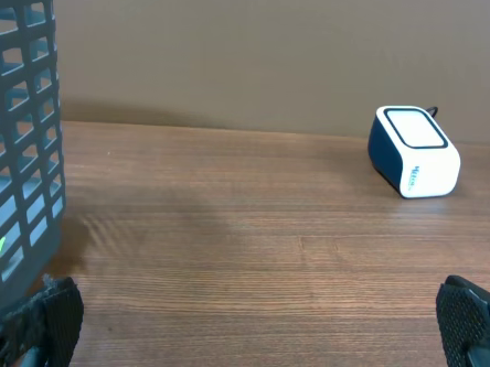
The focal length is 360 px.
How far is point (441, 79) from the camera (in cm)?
60.3
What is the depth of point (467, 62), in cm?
58.9
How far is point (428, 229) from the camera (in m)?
0.422
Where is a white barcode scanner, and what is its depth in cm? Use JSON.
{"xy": [413, 153], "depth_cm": 45.8}
